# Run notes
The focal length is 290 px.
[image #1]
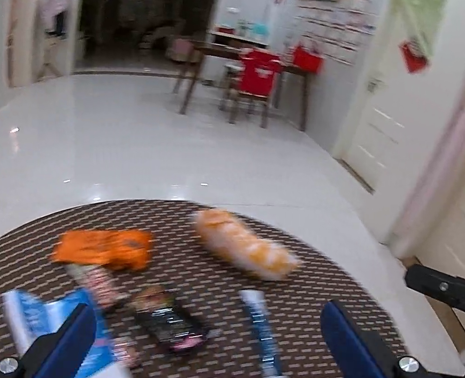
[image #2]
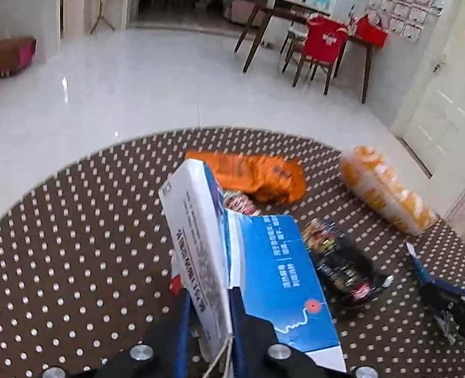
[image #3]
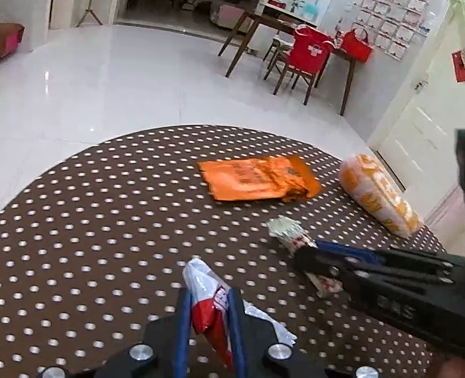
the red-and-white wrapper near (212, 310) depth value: 10 centimeters
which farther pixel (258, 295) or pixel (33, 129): pixel (33, 129)
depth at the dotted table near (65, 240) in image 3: 15 centimeters
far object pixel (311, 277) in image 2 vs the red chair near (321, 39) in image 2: the red chair near (321, 39) in image 2
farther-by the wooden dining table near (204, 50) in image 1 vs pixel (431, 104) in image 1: 132 centimeters
